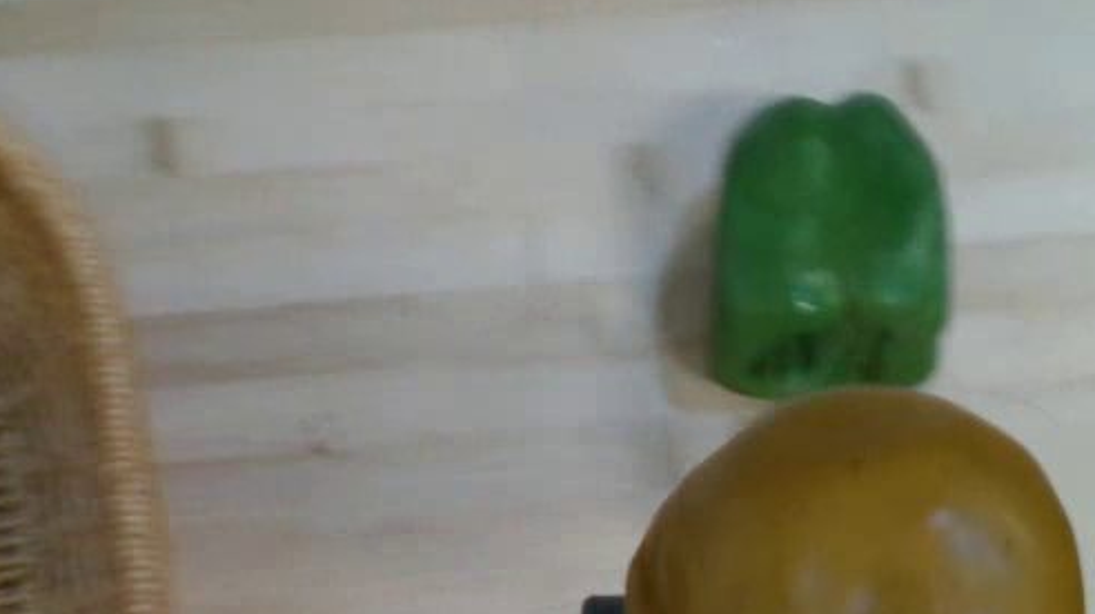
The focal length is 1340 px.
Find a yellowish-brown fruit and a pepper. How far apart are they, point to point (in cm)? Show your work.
Yellowish-brown fruit: at (855, 599), depth: about 13.9 cm
Pepper: at (831, 259), depth: about 36.2 cm
Offset in the image plane: about 7.6 cm
Depth offset = 36.2 - 13.9 = 22.3 cm
Distance = sqrt(offset in the image plane^2 + depth offset^2) = sqrt(7.6^2 + 22.3^2) = 23.6 cm
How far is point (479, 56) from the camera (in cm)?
45.7
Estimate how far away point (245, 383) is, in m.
0.410
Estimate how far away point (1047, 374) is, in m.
0.425
